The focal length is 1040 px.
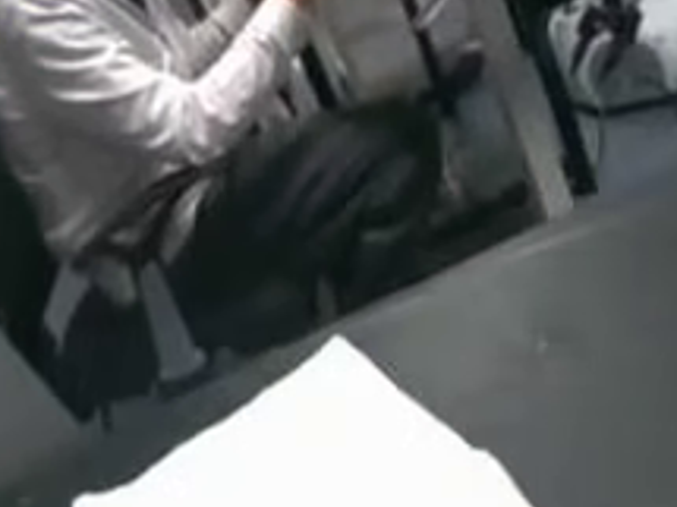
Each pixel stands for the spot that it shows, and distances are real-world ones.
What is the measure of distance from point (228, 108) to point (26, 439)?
1.395 meters

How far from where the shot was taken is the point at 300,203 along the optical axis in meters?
1.618

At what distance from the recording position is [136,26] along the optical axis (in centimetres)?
153.3

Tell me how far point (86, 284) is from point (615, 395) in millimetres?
1385

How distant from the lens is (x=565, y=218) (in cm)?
57.0

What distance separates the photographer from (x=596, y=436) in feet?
1.331

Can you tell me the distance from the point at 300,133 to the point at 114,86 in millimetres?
319

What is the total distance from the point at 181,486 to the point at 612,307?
0.224 metres

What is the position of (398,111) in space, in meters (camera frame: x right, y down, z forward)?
(0.100, -0.222, 1.673)

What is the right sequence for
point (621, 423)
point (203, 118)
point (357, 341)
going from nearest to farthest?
point (621, 423)
point (357, 341)
point (203, 118)

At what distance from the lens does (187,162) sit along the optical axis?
149.9 centimetres

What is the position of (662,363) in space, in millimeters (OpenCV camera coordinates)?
(138, 47, 427)

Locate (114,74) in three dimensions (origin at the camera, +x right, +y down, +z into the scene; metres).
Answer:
(-0.293, -0.236, 1.452)

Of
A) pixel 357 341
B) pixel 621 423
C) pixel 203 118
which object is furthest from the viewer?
pixel 203 118

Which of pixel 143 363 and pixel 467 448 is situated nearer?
pixel 467 448

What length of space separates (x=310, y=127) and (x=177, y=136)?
0.263m

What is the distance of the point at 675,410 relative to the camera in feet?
1.307

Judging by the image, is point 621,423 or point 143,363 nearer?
point 621,423

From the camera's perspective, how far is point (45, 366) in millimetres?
1843

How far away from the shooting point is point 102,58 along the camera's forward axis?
145.4 centimetres

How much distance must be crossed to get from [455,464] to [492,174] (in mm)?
2249

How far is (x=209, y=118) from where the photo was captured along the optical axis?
1470 millimetres
